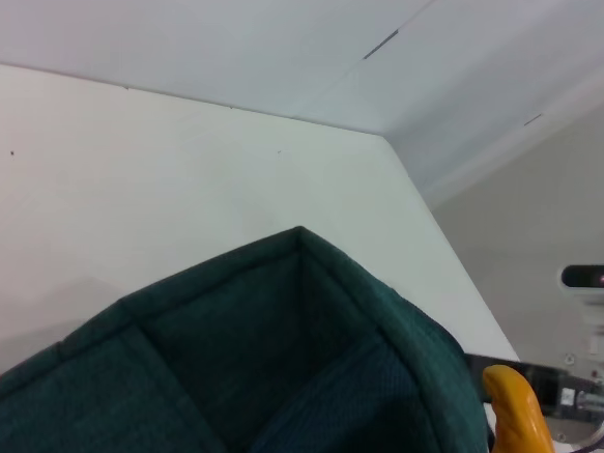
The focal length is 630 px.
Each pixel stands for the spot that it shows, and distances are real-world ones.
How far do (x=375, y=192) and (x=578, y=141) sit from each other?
0.78 metres

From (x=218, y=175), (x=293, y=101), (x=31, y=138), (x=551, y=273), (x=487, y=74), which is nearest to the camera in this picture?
(x=31, y=138)

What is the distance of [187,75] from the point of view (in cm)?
50.4

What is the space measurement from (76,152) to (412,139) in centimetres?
63.7

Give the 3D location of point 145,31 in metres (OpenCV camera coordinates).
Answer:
(-0.105, -0.131, 0.428)

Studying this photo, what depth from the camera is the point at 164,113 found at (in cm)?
50.1

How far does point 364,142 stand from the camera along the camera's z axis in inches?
32.29

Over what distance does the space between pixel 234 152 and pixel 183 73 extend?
3.38 inches

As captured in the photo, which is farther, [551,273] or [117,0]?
[551,273]

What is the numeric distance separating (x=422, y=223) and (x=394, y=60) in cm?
25.4

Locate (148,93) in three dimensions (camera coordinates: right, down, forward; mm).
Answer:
(-121, -105, 500)

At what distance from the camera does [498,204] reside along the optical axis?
1432 millimetres

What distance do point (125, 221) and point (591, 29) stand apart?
0.72 meters

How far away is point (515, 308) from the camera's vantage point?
1422 millimetres

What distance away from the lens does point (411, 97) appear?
786 millimetres

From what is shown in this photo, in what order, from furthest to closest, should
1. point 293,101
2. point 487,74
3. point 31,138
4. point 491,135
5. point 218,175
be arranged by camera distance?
point 491,135, point 487,74, point 293,101, point 218,175, point 31,138

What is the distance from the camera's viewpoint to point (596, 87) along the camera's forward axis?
115.9 cm

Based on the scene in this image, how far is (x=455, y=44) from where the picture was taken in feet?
2.27

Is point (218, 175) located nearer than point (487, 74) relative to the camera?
Yes

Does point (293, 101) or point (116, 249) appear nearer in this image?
point (116, 249)

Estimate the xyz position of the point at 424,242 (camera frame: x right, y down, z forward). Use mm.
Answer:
(156, 20, 805)

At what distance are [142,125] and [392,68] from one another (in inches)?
12.31

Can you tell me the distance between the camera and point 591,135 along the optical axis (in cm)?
134.0
